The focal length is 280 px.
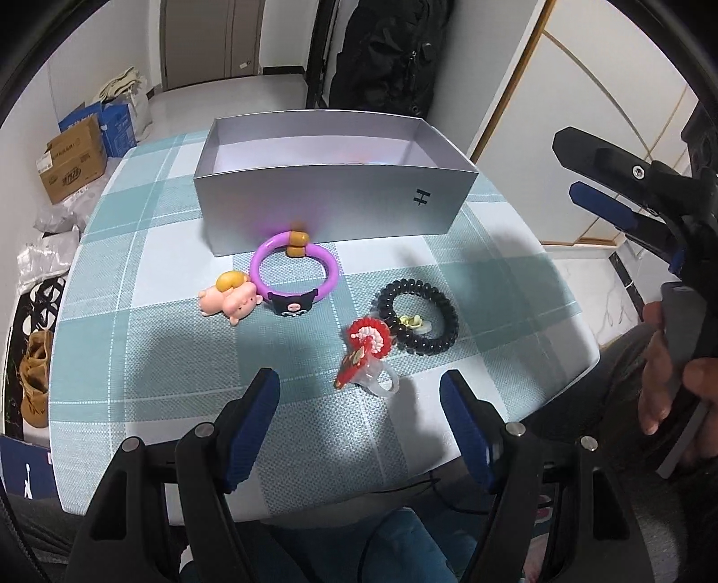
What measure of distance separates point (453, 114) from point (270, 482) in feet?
1.87

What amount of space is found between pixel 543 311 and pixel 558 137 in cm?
15.7

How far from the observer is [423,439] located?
12.7cm

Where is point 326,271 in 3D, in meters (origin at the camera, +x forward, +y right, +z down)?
(0.169, -0.019, -0.021)

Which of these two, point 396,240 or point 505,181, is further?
point 505,181

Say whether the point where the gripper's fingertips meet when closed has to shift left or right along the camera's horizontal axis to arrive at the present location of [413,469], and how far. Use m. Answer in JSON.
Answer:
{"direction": "right", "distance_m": 0.028}

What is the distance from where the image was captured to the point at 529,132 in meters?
0.37

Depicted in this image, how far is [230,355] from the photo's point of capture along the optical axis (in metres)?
0.13

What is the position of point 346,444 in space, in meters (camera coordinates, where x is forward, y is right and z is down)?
(0.120, -0.006, 0.066)

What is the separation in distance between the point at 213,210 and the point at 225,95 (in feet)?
6.31

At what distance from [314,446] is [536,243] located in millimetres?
272

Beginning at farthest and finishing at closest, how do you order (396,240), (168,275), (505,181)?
(505,181), (396,240), (168,275)

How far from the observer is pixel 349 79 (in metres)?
0.41

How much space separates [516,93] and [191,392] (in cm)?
54.6

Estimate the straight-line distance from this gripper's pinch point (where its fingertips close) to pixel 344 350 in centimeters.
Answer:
2.1

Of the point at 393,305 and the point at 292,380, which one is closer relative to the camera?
the point at 292,380

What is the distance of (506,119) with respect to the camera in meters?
0.34

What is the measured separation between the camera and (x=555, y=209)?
62.2 centimetres

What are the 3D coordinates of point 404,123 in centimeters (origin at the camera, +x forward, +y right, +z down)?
(20.6, 4.2, -16.3)

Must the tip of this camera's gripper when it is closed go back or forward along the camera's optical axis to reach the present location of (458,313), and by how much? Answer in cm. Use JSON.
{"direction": "forward", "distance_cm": 4.3}

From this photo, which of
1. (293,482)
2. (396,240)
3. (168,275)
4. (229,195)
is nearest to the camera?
(293,482)

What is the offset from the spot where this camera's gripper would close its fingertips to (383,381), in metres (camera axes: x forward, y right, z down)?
(0.010, 0.013, 0.005)

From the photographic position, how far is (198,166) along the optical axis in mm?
118

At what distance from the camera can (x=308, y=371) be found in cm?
13.7

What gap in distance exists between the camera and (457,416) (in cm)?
8.9

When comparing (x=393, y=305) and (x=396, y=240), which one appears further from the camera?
(x=396, y=240)

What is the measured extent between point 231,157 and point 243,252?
0.311 feet
